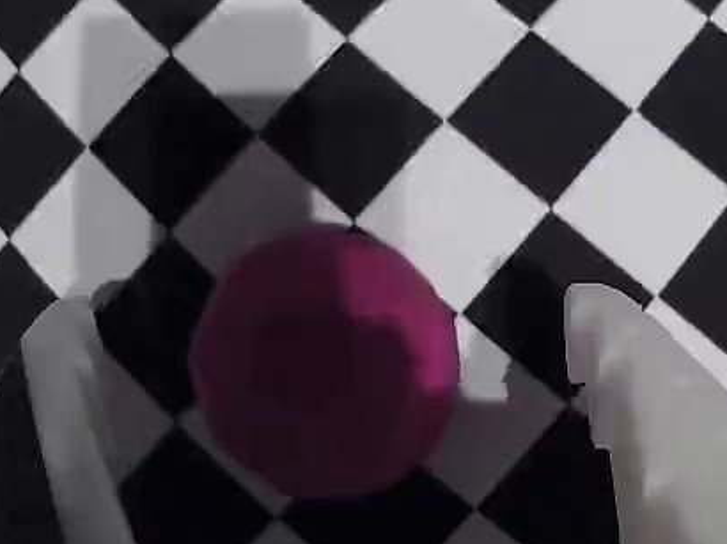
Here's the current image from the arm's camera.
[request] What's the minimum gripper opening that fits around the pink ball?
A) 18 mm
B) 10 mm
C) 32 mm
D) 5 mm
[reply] C
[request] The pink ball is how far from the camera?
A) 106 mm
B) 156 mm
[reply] A
